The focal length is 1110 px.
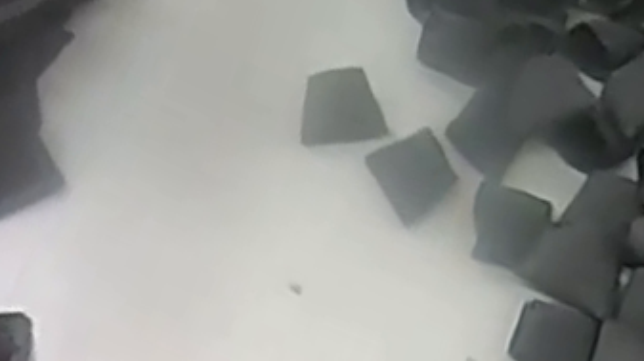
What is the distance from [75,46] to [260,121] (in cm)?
10.7

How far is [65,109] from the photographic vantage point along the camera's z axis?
0.553 metres

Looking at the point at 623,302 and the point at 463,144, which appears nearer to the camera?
the point at 623,302

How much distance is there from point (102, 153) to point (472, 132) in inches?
7.16

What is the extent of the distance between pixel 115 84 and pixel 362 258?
0.159 metres

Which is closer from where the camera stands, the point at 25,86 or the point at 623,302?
the point at 623,302

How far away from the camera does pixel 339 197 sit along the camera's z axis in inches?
21.06

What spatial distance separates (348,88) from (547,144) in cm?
10.1

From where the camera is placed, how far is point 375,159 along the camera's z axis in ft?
1.791

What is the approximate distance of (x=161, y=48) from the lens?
588 millimetres

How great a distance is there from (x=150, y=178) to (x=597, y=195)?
21.2cm

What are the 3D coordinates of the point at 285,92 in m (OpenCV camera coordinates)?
(-0.019, -0.045, 0.571)

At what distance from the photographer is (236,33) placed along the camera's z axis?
0.596 meters

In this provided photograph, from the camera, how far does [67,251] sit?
0.512m

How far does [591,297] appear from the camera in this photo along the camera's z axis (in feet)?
1.612

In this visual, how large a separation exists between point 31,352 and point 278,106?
173 mm

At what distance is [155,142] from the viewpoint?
549 millimetres

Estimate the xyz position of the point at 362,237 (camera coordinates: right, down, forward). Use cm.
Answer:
(1.9, 2.7, 52.0)

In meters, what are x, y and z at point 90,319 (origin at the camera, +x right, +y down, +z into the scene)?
(-0.101, 0.061, 0.491)

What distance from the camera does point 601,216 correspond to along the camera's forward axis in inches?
20.25

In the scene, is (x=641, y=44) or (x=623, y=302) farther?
(x=641, y=44)
